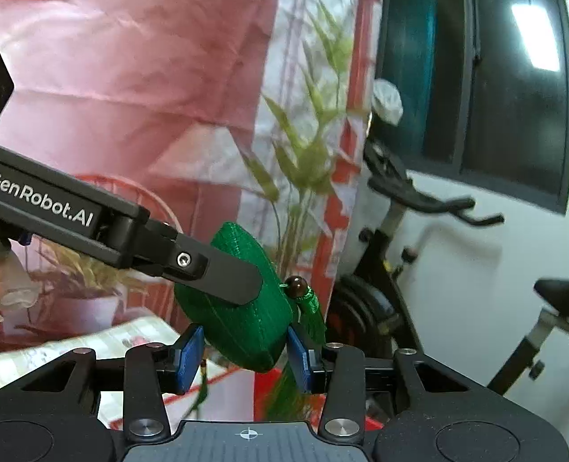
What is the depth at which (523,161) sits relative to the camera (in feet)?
3.375

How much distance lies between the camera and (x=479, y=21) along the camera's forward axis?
1.113 metres

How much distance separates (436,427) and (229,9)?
774 mm

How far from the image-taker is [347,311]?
109.9 centimetres

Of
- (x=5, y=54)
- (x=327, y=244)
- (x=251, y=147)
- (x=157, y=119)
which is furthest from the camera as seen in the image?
(x=327, y=244)

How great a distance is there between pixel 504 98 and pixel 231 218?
3.986ft

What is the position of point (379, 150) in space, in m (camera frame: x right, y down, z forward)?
(0.327, -0.275, 1.086)

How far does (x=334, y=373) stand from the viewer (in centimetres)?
8.1

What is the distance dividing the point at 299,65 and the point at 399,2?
1.337 metres

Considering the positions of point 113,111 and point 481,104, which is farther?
point 481,104

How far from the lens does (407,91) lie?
1.501 meters

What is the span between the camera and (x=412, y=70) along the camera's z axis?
148.0 cm

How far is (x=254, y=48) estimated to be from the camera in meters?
0.672

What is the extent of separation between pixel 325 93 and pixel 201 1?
40.5 cm

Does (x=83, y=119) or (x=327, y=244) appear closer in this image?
(x=83, y=119)

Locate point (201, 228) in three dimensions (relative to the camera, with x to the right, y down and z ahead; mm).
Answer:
(-182, -7, 716)

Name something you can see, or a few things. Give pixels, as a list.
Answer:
- thread-wound pouch (243, 319)

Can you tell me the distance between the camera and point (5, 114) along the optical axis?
0.395 m
